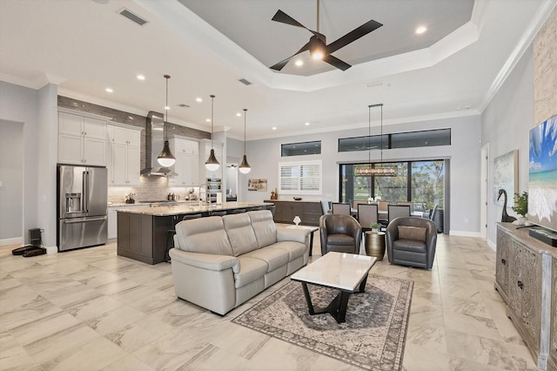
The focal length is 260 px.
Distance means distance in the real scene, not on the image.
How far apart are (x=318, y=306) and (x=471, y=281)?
2.51 m

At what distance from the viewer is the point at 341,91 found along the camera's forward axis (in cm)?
564

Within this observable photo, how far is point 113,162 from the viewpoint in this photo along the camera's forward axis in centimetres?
651

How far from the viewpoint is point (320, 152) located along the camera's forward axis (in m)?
9.38

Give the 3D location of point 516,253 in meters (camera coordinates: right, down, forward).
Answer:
(2.39, 0.69, 2.62)

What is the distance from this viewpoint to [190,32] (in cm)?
363

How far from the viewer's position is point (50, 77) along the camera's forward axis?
509 cm

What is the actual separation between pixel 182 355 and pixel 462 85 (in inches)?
256

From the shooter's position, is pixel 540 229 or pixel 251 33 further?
pixel 251 33

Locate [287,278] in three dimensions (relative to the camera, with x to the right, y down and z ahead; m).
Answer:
(0.14, 1.38, 3.89)

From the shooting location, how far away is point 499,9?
3.02 m

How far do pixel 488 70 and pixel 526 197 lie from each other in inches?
104

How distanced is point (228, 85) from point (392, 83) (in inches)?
129

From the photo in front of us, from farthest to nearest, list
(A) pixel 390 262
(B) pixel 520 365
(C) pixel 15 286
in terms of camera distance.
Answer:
(A) pixel 390 262
(C) pixel 15 286
(B) pixel 520 365

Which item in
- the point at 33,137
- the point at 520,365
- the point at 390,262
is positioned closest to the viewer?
the point at 520,365

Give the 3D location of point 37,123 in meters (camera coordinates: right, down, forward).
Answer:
(-5.09, -1.32, 5.52)

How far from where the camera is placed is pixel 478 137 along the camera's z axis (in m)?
6.95

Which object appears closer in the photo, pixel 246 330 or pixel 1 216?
pixel 246 330

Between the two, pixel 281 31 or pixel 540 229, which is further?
pixel 281 31

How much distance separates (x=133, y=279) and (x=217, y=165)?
301 centimetres

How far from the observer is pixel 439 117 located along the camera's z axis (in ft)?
24.2

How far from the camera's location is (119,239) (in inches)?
203

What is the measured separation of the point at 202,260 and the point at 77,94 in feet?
18.8
